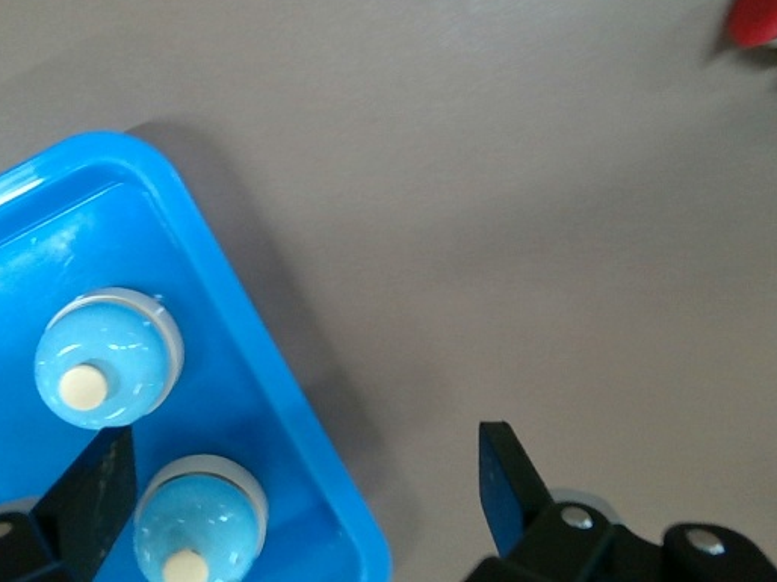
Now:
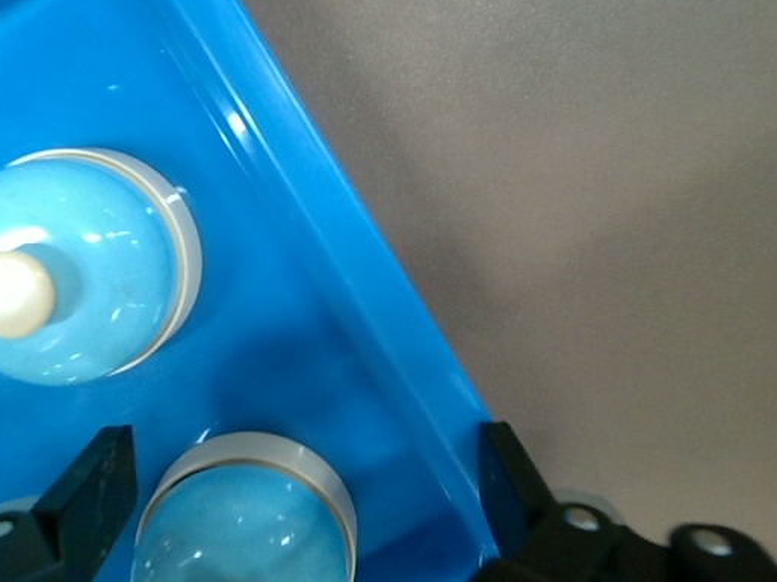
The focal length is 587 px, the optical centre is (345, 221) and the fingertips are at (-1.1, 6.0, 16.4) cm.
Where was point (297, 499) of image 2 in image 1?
[233, 498]
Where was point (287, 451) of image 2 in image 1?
[230, 468]
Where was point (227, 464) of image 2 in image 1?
[194, 475]
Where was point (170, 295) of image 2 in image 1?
[166, 376]
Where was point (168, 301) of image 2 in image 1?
[166, 380]
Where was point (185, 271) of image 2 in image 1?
[175, 361]
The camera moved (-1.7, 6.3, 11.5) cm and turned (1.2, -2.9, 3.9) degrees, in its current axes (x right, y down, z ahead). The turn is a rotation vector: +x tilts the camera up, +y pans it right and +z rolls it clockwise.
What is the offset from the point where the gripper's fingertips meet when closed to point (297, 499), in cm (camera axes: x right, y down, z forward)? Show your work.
Same point in image 1: (233, 498)
Lens distortion: small, but the point shifts too little to triangulate reliably
Depth by eye ≈ 15.3 cm
Right of the camera = (x − centre x) × depth ÷ focal length = (297 − 345) × 15.3 ÷ 587 = -1.3 cm
Down from the camera = (y − centre y) × depth ÷ focal length = (499 − 221) × 15.3 ÷ 587 = 7.2 cm
Offset = (right, down, depth) − fingertips = (-1.3, 7.2, 15.3) − (-1.1, 6.0, 16.4) = (-0.2, 1.2, -1.1) cm
Would the fingertips close on that exact spot? maybe
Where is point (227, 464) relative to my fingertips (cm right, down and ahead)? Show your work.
Same point in image 1: (194, 475)
Lens distortion: small
With the camera's turn undone = (194, 475) rotated by (-1.2, 2.9, -3.9) degrees = (242, 496)
Parallax in y = 496 − 464 = 32 px
Pixels from centre = 496 − 221 = 275 px
Depth = (focal length × move down − pixels from centre × move ahead) ÷ parallax = (587 × 6.3 − 275 × 11.5) ÷ 32 = (3698.1 − 3162.5) ÷ 32 = 535.6 ÷ 32 = 16.7 cm
Right of the camera = (x − centre x) × depth ÷ focal length = (227 − 345) × 16.7 ÷ 587 = -3.4 cm
Down from the camera = (y − centre y) × depth ÷ focal length = (464 − 221) × 16.7 ÷ 587 = 6.9 cm
Offset = (right, down, depth) − fingertips = (-3.4, 6.9, 16.7) − (-1.1, 6.0, 16.4) = (-2.3, 0.9, 0.3) cm
Would the fingertips close on that exact spot? maybe
